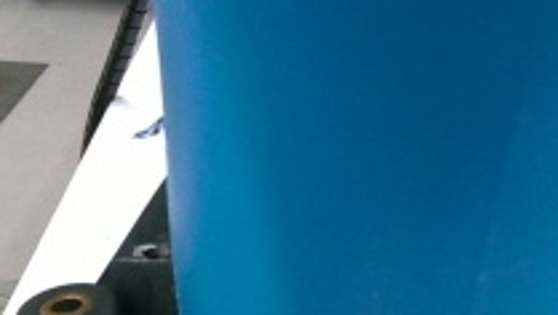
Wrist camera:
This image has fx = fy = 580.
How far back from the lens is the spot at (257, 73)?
about 5 cm

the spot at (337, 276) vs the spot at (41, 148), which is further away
the spot at (41, 148)

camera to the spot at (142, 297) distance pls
about 8 cm

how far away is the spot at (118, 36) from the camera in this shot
about 34 cm

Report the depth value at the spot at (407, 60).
about 4 cm

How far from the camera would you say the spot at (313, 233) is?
about 5 cm

